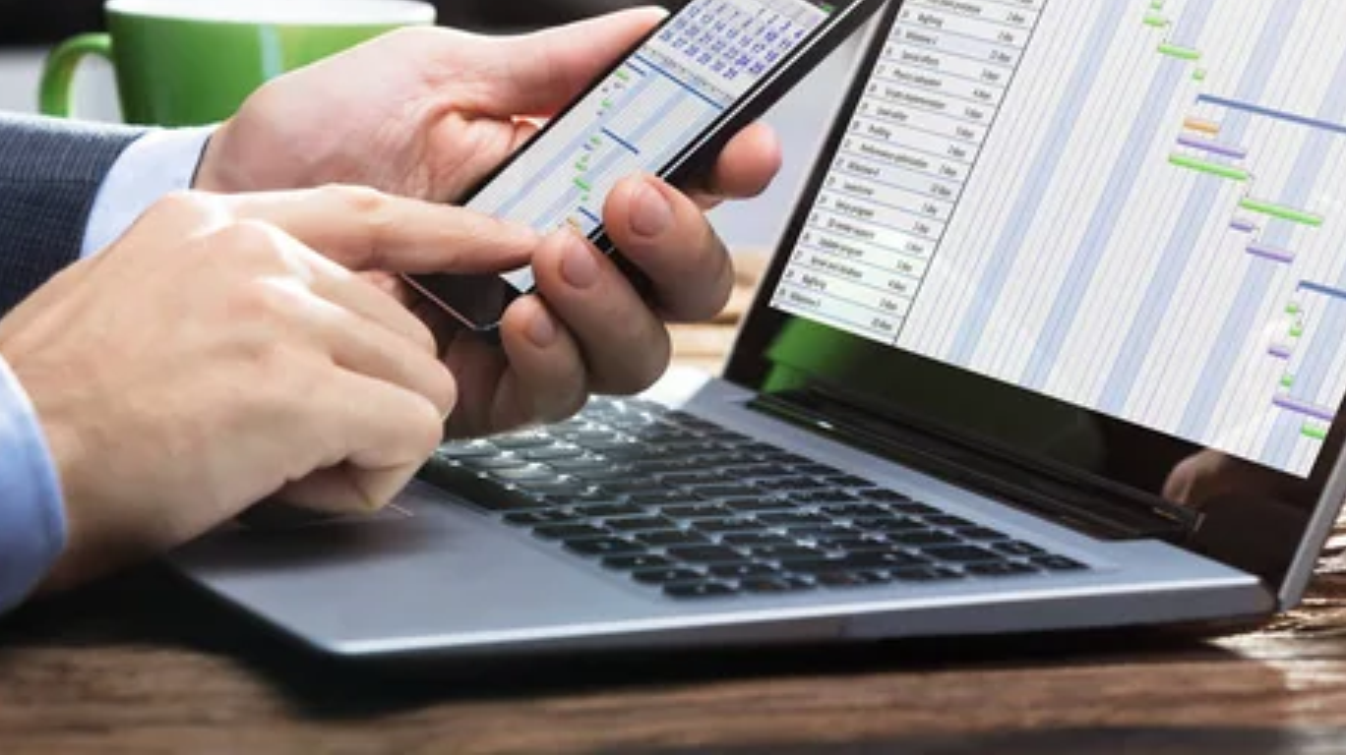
What's the camera's distance to the laptop (m)? -> 1.036 meters
As seen in the photo, which lies farther from the camera: the laptop keyboard or the green coffee mug? -> the green coffee mug
does the smartphone exceed 0.7 meters in distance from the camera
(Y/N) -> Y
Tell me how much more distant point x=724, y=45 is than point x=919, y=576. Answer in m. -> 0.159 meters
the depth at point x=317, y=358 (m)? -> 0.939 meters
Based on this photo, what's the distance between the smartphone located at x=674, y=101 and the laptop located at x=1064, y=204 (m)? -> 0.106 meters
Say how far the green coffee mug located at x=216, y=48 is from the laptop keyboard located at x=718, y=511. Answer in m. -> 0.310 meters
Give the depth of point x=140, y=449 relative to the camera. Answer in m. -> 0.923 meters
